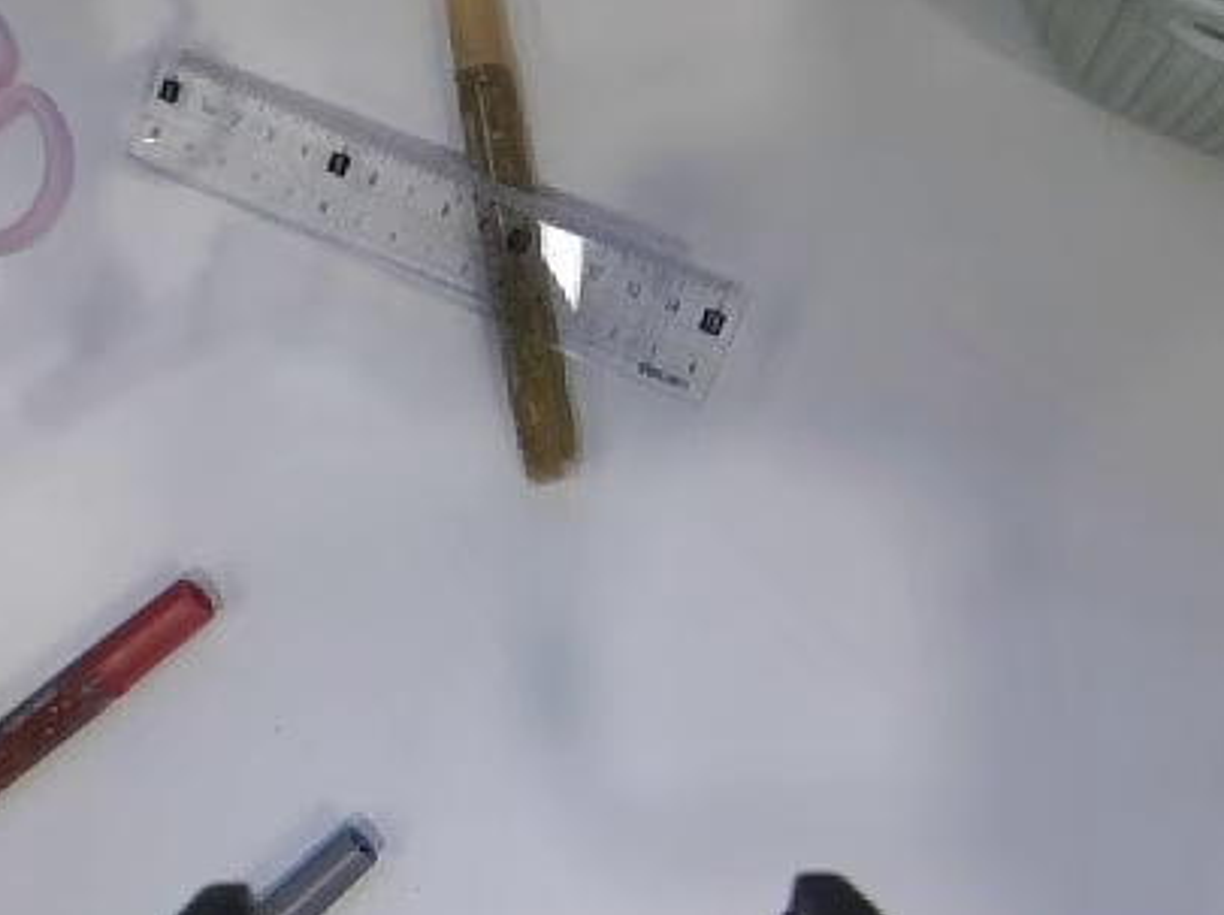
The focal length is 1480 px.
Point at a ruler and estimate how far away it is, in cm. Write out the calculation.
Location: (324, 170)
Opposite edges: (148, 89), (729, 346)
Apparent size = √((729 − 148)² + (346 − 89)²) = 635 px
Real size ≈ 15.9 cm
Depth = focal length × real size / apparent size = 1480 × 15.9 / 635 = 37.1 cm
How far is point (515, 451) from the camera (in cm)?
35.6
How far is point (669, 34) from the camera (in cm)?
35.1
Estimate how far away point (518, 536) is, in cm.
35.6
